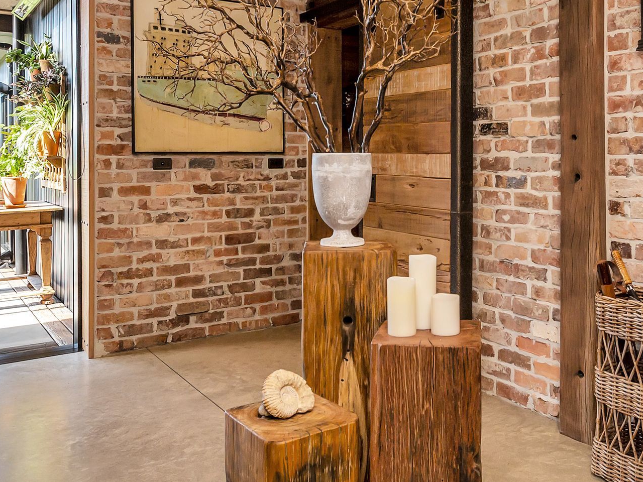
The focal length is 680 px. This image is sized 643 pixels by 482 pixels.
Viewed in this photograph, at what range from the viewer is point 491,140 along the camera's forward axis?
2863mm

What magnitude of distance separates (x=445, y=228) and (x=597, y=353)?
103cm

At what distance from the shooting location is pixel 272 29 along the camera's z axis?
13.6ft

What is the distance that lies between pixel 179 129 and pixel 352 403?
8.37 ft

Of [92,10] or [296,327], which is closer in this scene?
[92,10]

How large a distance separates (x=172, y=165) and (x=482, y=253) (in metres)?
1.91

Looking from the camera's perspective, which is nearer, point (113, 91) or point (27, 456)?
point (27, 456)

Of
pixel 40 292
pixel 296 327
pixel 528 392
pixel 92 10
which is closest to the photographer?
pixel 528 392

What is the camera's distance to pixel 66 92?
4976 millimetres

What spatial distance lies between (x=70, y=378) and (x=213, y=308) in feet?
2.94

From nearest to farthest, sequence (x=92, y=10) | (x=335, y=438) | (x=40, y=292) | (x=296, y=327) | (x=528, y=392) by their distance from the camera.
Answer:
(x=335, y=438)
(x=528, y=392)
(x=92, y=10)
(x=296, y=327)
(x=40, y=292)

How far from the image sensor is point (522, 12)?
2.64m

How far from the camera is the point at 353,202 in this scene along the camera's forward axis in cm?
178

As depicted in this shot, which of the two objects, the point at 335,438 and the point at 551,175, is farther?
the point at 551,175

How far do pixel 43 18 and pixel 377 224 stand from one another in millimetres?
3653

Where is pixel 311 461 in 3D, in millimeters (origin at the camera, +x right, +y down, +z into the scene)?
(-13, 485, 1582)

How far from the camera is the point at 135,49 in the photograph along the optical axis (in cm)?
378

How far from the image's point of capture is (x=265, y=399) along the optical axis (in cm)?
169

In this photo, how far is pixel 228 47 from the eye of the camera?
390cm

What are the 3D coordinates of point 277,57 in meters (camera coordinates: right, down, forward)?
(-0.11, -0.49, 1.81)

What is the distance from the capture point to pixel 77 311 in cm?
413

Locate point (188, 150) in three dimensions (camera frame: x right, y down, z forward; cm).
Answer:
(-75, -53, 398)

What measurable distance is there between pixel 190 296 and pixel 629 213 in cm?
261
